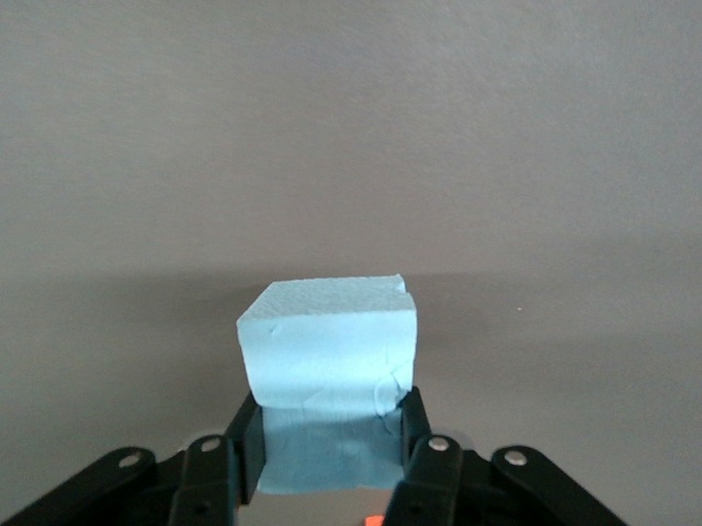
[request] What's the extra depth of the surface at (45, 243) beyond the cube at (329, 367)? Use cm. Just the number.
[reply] 11
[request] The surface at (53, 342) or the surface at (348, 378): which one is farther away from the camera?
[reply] surface at (53, 342)
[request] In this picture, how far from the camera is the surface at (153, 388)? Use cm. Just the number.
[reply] 27
